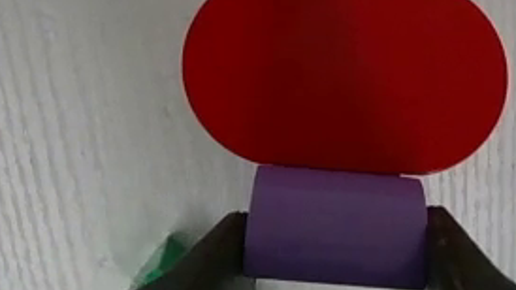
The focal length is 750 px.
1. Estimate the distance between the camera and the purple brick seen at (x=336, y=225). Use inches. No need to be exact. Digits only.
5
